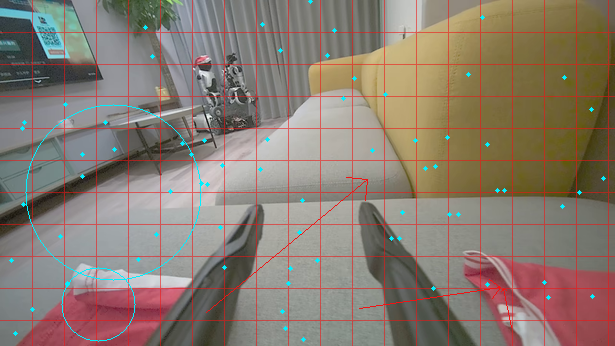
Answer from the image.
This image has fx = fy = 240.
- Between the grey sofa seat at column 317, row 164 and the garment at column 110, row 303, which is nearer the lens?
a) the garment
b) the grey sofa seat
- a
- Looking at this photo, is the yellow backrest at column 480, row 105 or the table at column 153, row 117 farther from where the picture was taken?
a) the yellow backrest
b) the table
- b
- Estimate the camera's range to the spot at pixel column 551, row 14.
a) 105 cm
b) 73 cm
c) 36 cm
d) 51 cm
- c
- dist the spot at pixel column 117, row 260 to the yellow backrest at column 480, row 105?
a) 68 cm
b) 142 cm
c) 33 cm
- a
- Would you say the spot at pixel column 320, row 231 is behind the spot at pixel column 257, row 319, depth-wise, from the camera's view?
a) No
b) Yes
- b
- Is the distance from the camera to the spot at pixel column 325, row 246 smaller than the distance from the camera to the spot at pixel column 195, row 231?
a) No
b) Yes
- b
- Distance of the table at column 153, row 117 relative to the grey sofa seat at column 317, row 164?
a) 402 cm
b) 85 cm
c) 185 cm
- c
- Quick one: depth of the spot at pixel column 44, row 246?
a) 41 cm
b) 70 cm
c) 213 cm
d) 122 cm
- d
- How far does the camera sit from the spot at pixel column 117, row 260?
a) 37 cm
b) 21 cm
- a
